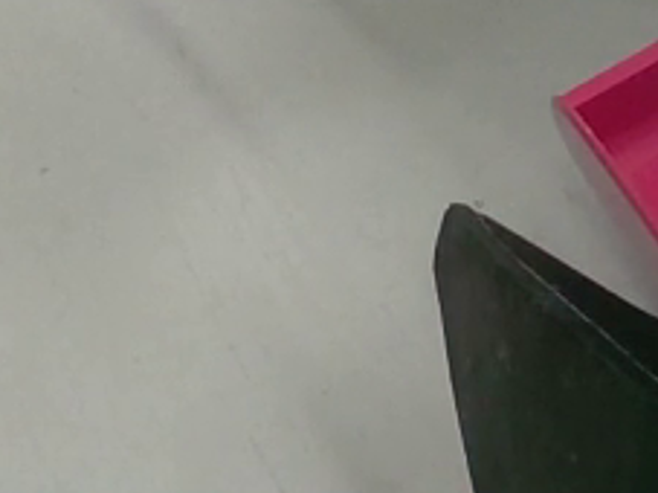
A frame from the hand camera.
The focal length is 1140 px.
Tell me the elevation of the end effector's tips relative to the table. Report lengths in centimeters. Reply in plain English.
The tips are 24.1 centimeters up.
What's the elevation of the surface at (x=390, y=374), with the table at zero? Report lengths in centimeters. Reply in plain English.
It's 0.0 centimeters up.
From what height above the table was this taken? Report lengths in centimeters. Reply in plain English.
The camera is at 36.6 centimeters.
